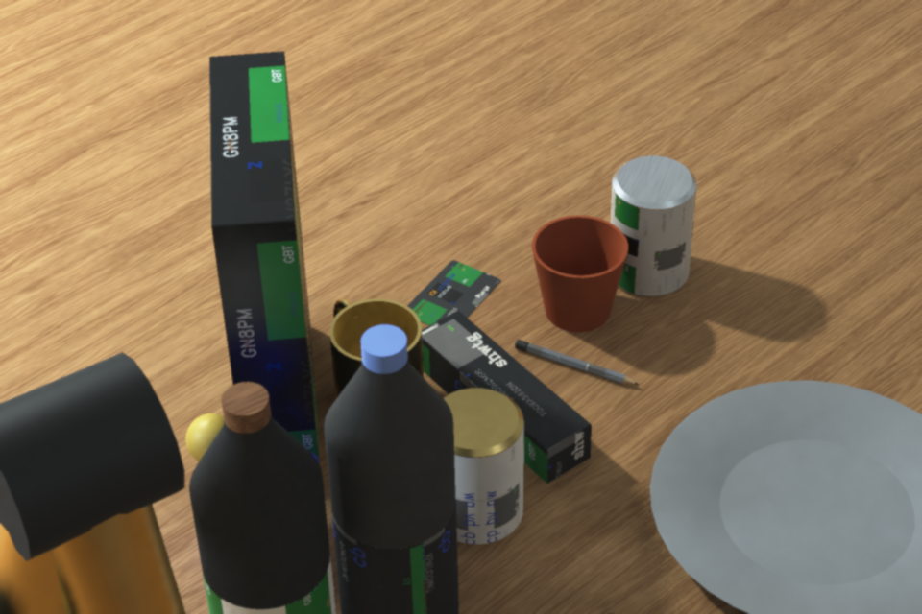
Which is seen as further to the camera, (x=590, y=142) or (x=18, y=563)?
(x=590, y=142)

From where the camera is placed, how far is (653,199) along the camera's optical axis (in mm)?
1677

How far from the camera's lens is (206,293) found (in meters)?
1.762

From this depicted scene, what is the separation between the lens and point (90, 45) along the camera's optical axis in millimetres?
2056

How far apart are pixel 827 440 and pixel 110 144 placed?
2.553 feet

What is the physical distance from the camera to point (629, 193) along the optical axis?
1683mm

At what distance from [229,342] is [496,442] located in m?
0.215

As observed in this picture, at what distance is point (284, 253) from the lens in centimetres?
139.1

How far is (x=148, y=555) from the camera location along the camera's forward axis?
3.425 feet

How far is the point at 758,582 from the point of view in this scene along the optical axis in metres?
1.489

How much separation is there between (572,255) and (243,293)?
0.416m

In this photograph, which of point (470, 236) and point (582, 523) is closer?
point (582, 523)

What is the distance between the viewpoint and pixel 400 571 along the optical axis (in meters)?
1.348

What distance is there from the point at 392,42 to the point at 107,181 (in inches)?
14.02

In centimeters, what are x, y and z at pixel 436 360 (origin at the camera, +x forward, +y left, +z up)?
(164.8, 2.1, -4.5)

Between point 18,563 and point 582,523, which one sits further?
point 582,523

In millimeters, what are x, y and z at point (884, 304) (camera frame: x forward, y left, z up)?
(1735, -379, 2)
